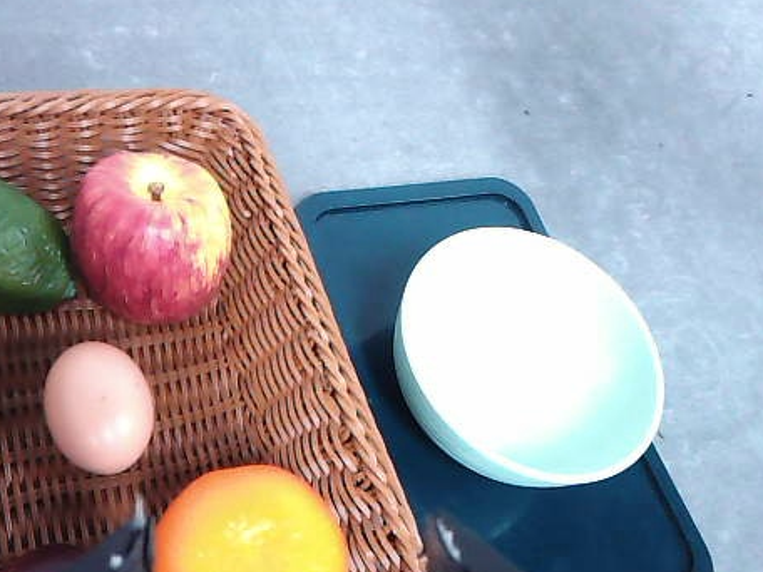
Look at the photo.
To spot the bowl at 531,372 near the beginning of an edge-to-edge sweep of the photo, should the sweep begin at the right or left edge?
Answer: right
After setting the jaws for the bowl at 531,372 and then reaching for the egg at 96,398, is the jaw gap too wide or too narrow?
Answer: too wide
